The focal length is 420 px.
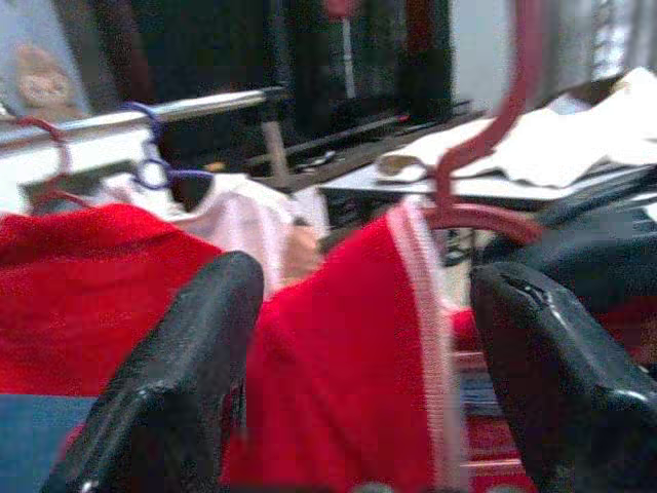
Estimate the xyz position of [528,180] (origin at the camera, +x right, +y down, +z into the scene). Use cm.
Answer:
(32.7, -11.9, 69.9)

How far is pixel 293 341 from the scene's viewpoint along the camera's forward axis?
0.14 meters

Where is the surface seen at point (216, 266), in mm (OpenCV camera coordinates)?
(-25, 3, 90)

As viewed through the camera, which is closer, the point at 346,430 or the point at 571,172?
the point at 346,430

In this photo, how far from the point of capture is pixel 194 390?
6.0 centimetres

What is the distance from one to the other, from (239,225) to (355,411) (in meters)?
0.47

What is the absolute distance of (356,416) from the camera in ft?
0.45

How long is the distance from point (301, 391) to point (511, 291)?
0.09 m

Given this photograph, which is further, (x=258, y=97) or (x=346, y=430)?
(x=258, y=97)

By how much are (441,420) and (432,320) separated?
0.094 feet

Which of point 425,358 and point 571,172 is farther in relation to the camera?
point 571,172

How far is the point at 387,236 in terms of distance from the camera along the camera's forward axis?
0.14 m

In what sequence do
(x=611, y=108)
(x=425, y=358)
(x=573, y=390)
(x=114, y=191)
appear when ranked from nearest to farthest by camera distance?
(x=573, y=390), (x=425, y=358), (x=114, y=191), (x=611, y=108)

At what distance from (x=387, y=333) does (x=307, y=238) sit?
464mm

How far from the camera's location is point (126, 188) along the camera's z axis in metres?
0.54

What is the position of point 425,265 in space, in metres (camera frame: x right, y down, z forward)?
(0.029, 0.005, 0.130)

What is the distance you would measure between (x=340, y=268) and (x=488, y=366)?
59mm

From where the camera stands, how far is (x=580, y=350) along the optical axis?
64 millimetres

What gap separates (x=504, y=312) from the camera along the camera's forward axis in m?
0.08

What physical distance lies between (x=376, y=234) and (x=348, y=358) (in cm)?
4.2

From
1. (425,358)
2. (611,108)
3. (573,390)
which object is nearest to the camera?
(573,390)

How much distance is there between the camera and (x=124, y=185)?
21.42 inches

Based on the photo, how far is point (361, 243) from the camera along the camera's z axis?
0.454ft
